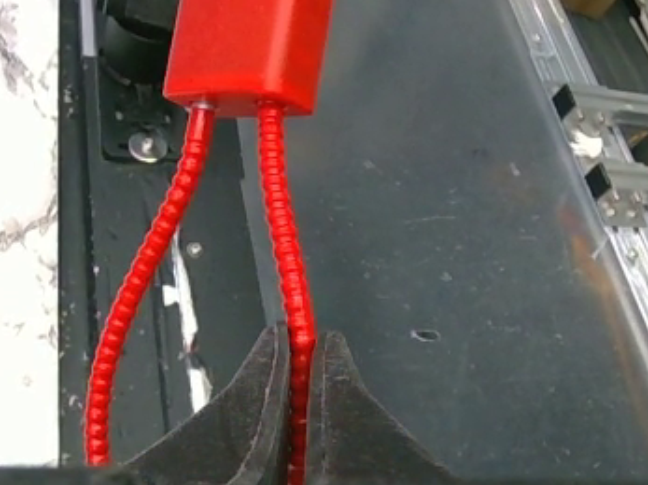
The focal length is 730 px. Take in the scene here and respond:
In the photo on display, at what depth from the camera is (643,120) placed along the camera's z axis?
83.9cm

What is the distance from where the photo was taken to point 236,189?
60.4 centimetres

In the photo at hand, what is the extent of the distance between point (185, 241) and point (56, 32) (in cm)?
22.6

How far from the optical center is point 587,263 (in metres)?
0.709

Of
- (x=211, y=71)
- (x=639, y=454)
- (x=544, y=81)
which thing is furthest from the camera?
(x=544, y=81)

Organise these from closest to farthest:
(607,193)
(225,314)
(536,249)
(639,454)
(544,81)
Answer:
(225,314) < (639,454) < (536,249) < (607,193) < (544,81)

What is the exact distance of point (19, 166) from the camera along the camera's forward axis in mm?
548

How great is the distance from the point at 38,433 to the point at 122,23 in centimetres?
31.3

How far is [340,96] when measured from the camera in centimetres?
70.7

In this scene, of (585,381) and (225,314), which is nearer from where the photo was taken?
(225,314)

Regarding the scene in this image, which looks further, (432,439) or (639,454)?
(639,454)

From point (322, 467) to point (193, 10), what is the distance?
10.7 centimetres

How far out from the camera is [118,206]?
55.9 cm

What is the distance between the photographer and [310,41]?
14.4 centimetres

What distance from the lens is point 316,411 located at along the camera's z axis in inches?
3.97

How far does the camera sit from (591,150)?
30.63 inches

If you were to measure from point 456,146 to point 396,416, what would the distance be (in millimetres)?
301

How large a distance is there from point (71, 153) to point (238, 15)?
462mm

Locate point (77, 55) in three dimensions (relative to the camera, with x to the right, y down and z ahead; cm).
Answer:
(-20.8, -15.8, 62.3)

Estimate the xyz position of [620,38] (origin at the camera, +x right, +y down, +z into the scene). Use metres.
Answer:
(1.056, -0.727, 2.585)

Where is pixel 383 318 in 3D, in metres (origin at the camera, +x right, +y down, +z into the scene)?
(0.048, 0.061, 0.589)

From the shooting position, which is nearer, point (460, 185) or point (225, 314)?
point (225, 314)

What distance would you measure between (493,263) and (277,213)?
0.548 m
